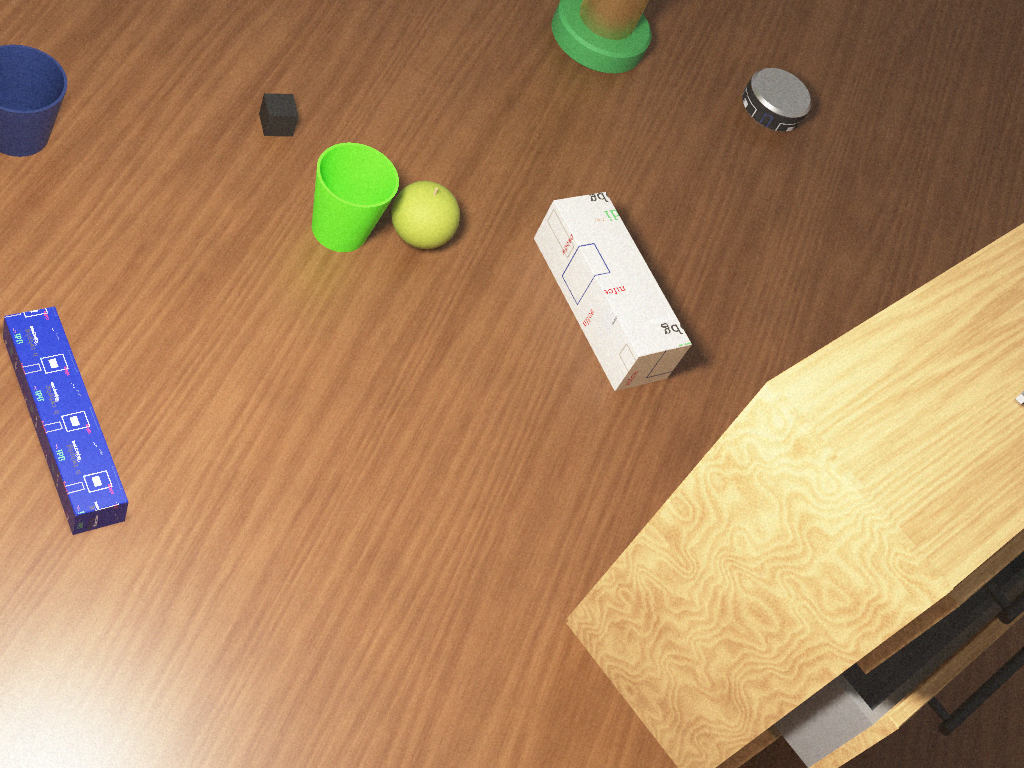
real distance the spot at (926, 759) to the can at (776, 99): 84 cm
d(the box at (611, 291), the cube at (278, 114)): 40 cm
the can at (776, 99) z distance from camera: 178 cm
